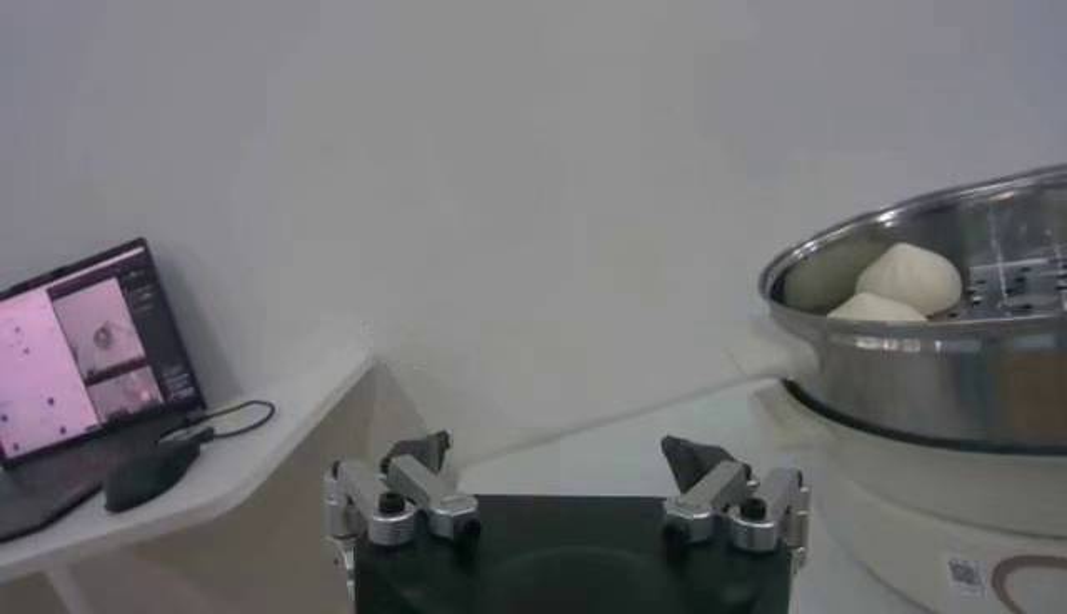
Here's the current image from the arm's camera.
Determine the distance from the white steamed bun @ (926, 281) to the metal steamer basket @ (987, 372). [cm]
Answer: 19.8 cm
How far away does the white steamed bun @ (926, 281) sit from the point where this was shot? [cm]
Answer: 42.9 cm
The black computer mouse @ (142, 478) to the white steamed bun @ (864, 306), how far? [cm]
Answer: 61.9 cm
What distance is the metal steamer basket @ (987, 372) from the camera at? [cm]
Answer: 26.1 cm
